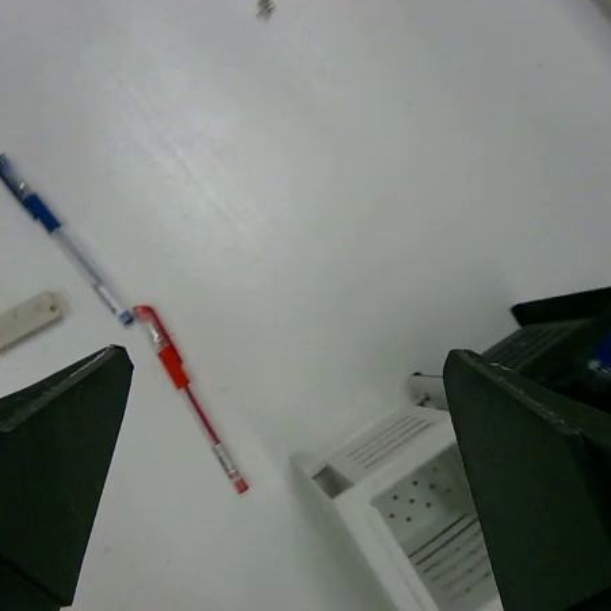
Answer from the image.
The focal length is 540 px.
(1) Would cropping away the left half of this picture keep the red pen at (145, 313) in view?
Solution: no
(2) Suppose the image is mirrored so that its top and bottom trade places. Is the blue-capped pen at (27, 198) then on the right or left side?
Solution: left
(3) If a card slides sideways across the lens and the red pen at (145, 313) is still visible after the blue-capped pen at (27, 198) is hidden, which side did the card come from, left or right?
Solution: left
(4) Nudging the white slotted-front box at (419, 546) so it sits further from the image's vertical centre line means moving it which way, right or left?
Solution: right
